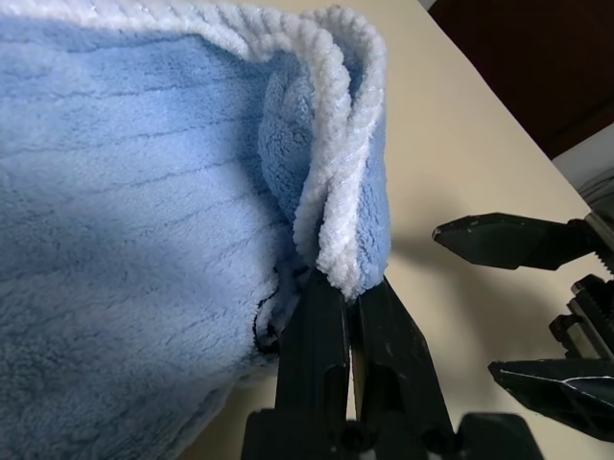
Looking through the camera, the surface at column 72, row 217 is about 0.110 m away.
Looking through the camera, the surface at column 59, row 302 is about 0.099 m away.
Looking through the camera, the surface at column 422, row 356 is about 0.074 m away.
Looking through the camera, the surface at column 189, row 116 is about 0.143 m away.
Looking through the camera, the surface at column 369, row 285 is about 0.091 m away.
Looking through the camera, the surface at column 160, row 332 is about 0.105 m away.
